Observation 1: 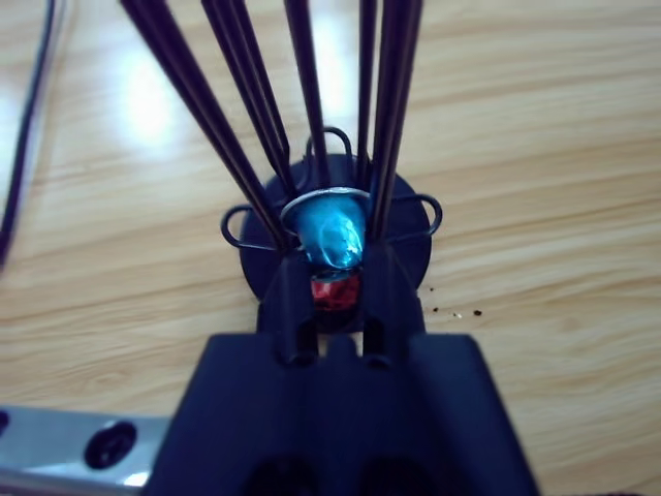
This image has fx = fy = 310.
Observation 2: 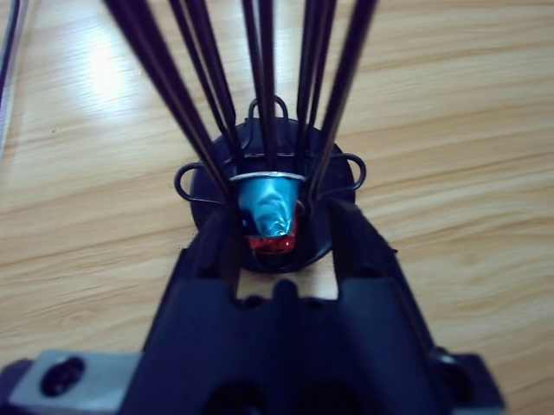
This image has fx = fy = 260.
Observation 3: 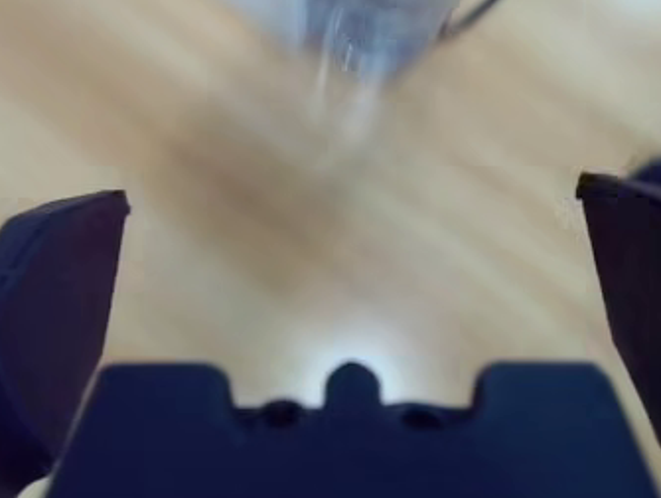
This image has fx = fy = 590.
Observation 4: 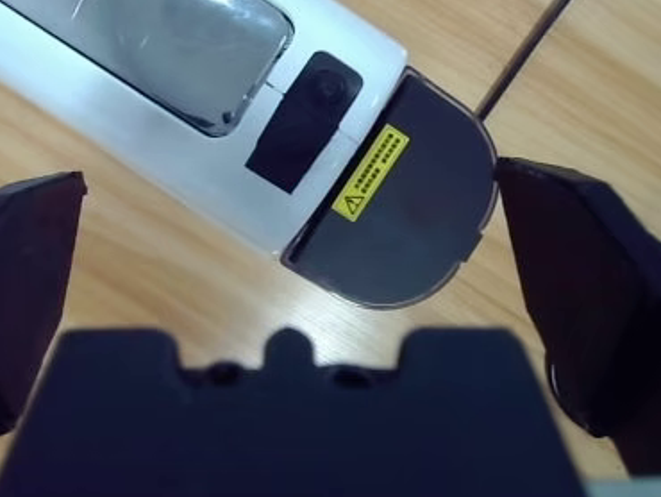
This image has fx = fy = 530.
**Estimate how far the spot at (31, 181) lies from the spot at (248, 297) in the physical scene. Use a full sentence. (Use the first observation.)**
The spot at (248, 297) and the spot at (31, 181) sit about 0.174 m from each other.

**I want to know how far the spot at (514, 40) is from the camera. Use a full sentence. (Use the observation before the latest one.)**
Relative to the camera, the spot at (514, 40) sits at a depth of 0.385 m.

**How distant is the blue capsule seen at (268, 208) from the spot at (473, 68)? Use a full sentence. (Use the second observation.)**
The distance of the spot at (473, 68) from the blue capsule seen at (268, 208) is about 0.228 m.

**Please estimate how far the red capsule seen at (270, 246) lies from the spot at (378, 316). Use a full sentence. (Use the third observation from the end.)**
The spot at (378, 316) lies at a distance from the red capsule seen at (270, 246) of about 0.076 m.

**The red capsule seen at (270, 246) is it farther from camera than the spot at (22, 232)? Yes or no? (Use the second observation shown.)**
no

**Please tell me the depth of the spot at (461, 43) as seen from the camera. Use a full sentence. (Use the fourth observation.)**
From where the picture was taken, the spot at (461, 43) is about 0.404 m away.

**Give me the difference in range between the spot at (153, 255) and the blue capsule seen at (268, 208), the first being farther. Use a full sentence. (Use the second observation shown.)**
With the blue capsule seen at (268, 208) set to zero depth, the spot at (153, 255) sits at 0.058 m.

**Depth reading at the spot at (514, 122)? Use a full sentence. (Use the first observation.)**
Seen from the camera, the spot at (514, 122) lies at a depth of 0.209 m.

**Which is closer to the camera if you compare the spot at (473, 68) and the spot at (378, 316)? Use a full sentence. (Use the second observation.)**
Comparing how far the spot at (473, 68) and the spot at (378, 316) are from the camera, the nearer is the spot at (378, 316).

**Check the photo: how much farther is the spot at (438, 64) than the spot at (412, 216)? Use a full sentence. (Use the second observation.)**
The depth of the spot at (438, 64) minus the depth of the spot at (412, 216) comes out to 0.034 m.

